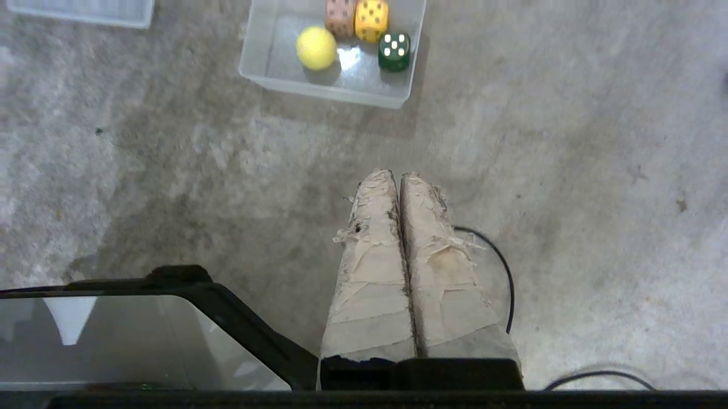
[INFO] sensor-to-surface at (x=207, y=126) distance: 65.0 centimetres
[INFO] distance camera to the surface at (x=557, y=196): 60.4 centimetres
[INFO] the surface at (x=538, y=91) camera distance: 61.1 centimetres
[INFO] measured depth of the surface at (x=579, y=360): 59.7 centimetres
